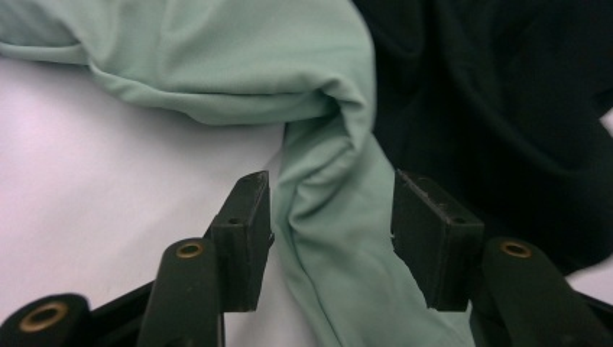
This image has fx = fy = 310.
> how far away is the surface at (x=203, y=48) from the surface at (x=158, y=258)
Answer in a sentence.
As the crow flies, the surface at (x=158, y=258) to the surface at (x=203, y=48) is 8.6 cm.
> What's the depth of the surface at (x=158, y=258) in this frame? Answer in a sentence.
Relative to the camera, the surface at (x=158, y=258) sits at a depth of 13.1 cm.
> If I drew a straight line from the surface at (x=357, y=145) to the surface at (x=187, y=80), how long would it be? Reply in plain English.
Straight-line distance, the surface at (x=357, y=145) to the surface at (x=187, y=80): 6.6 cm.
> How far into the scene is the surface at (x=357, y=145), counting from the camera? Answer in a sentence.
The estimated depth of the surface at (x=357, y=145) from the camera is 12.2 cm.
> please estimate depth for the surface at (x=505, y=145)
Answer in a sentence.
From the viewpoint of this photo, the surface at (x=505, y=145) is 15.5 cm away.
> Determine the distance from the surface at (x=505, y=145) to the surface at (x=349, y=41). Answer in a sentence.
The 3D distance between the surface at (x=505, y=145) and the surface at (x=349, y=41) comes to 9.6 cm.
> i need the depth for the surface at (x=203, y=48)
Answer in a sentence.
From the lens, the surface at (x=203, y=48) is about 11.1 cm away.
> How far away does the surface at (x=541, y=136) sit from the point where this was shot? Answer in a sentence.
Seen from the camera, the surface at (x=541, y=136) lies at a depth of 16.5 cm.
